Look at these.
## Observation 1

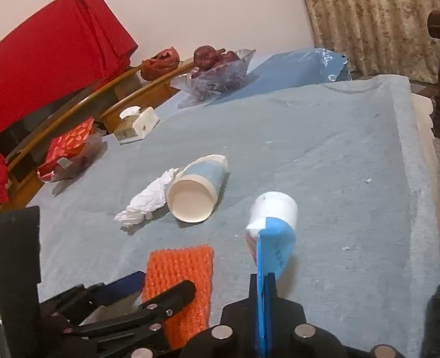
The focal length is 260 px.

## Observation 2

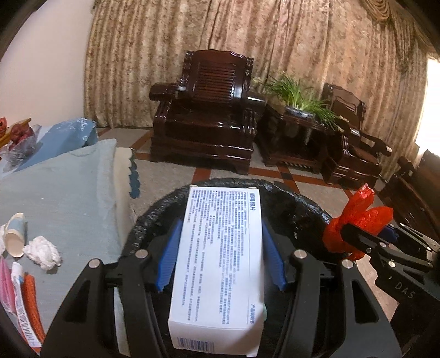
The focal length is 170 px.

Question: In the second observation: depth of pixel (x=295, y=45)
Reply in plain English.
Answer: Looking through the camera, pixel (x=295, y=45) is about 1.30 m away.

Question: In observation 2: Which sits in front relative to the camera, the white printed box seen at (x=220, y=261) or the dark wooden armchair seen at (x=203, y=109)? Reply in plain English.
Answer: For the white printed box seen at (x=220, y=261) versus the dark wooden armchair seen at (x=203, y=109), closer to the camera is the white printed box.

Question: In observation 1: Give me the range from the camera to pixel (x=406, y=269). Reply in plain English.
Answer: Pixel (x=406, y=269) sits 0.12 m from the camera.

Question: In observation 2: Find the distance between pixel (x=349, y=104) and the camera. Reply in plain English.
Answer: Looking through the camera, pixel (x=349, y=104) is about 1.55 m away.

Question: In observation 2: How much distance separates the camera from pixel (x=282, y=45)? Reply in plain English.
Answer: Along the camera's viewing axis, pixel (x=282, y=45) is 1.31 m out.

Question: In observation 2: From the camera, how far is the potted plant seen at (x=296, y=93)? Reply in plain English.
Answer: Measured from the camera, the potted plant seen at (x=296, y=93) is 1.27 m away.

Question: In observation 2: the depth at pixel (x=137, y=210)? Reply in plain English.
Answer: From the lens, pixel (x=137, y=210) is about 0.90 m away.

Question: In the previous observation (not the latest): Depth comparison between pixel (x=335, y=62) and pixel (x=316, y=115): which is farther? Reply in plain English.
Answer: Comparing how far pixel (x=335, y=62) and pixel (x=316, y=115) are from the camera, the farther is pixel (x=335, y=62).

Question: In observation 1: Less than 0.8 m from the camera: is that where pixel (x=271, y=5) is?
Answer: No

